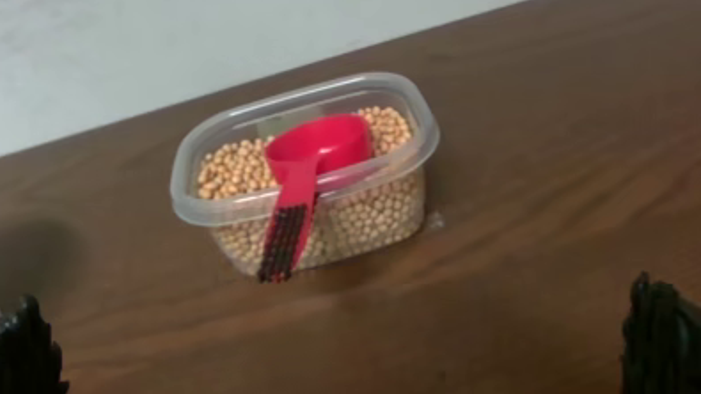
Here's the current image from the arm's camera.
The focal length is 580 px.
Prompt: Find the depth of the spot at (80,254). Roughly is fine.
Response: 43 centimeters.

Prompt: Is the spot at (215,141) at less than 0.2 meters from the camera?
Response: No.

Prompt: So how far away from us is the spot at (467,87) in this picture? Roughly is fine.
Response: 49 centimeters.

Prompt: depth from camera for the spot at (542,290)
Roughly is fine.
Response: 31 centimeters.

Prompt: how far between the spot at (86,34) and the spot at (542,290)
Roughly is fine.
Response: 48 centimeters.

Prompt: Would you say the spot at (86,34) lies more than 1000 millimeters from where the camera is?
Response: No.

